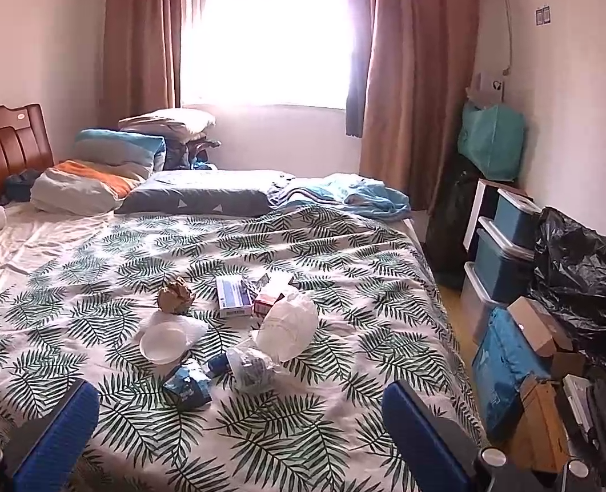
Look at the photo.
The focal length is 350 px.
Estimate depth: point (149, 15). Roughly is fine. Point (149, 15) sits about 197 cm away.
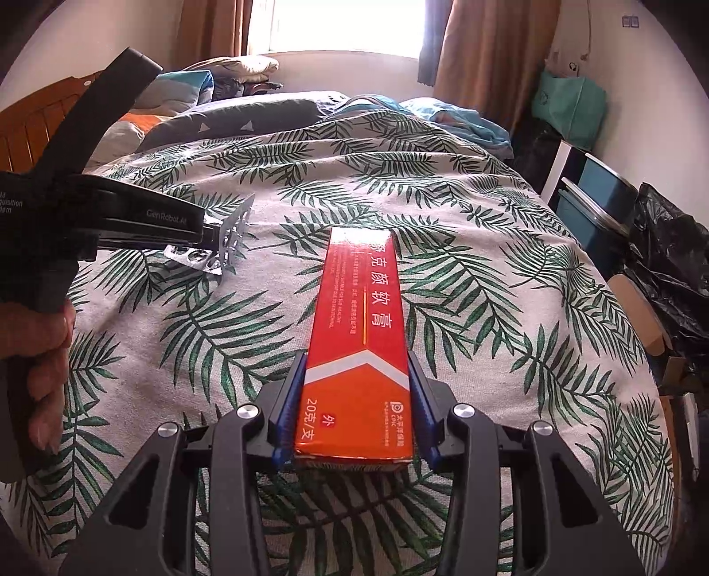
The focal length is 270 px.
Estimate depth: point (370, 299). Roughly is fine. Point (370, 299) sits about 13 cm away.
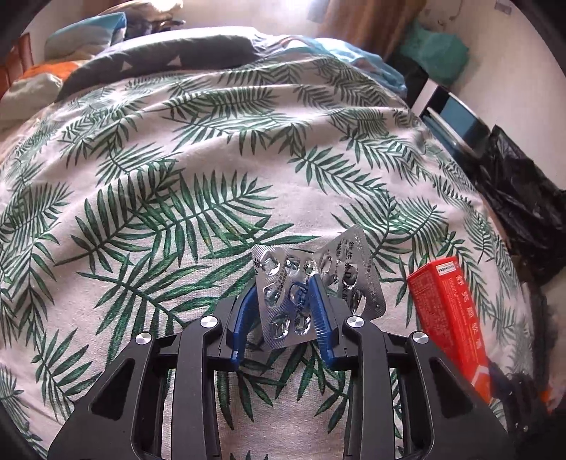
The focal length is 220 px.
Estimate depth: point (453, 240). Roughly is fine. Point (453, 240) sits about 19 cm away.
